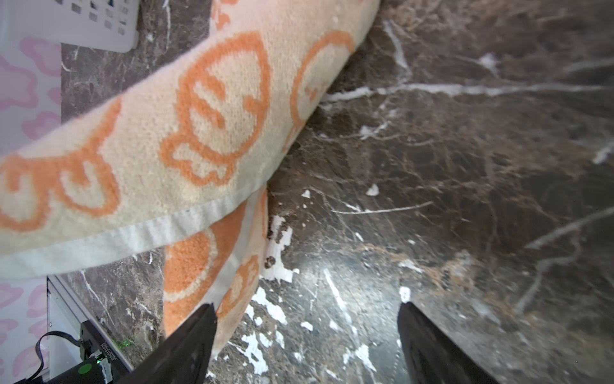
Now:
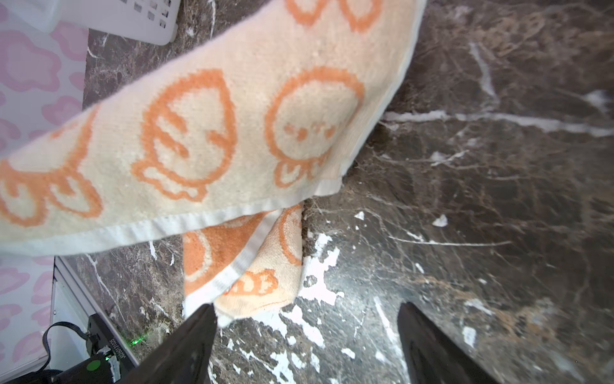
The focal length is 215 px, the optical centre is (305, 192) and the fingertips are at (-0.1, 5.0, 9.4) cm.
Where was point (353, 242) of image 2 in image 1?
[302, 220]
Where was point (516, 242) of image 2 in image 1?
[436, 201]
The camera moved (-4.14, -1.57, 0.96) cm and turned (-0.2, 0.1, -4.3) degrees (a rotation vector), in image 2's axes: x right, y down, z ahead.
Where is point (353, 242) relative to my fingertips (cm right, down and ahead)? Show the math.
In image 1: (302, 220)
Lens distortion: small
Corrected for the turn = (302, 220) rotated by (0.2, -0.1, 4.3) degrees = (300, 219)
Shift in x = 300 − 353 = -53 px
Pixels from centre = 300 − 305 = -5 px
Depth = (focal length × move right − pixels from centre × move ahead) / shift = (215 × (-4.14) − (-5) × 0.96) / (-53) = (-890.1 − (-4.8)) / (-53) = -885.3 / (-53) = 16.7 cm
Right of the camera ≈ 3.7 cm
Down from the camera ≈ 3.6 cm
From the fingertips = (right, down, depth) − fingertips = (3.7, 3.6, 16.7) − (-0.1, 5.0, 9.4) = (3.8, -1.4, 7.3) cm
Between the fingers? no
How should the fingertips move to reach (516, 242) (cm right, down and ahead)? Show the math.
In image 1: (436, 201)
Lens distortion: small
Corrected for the turn = (436, 201) rotated by (0.2, -0.1, 4.3) degrees = (434, 210)
Shift in x = 434 − 516 = -82 px
Pixels from centre = 434 − 305 = 129 px
Depth = (focal length × move right − pixels from centre × move ahead) / shift = (215 × (-4.14) − 129 × 0.96) / (-82) = (-890.1 − 123.84) / (-82) = -1013.94 / (-82) = 12.4 cm
Right of the camera ≈ 12.2 cm
Down from the camera ≈ 2.6 cm
From the fingertips = (right, down, depth) − fingertips = (12.2, 2.6, 12.4) − (-0.1, 5.0, 9.4) = (12.3, -2.4, 3.0) cm
Between the fingers? no
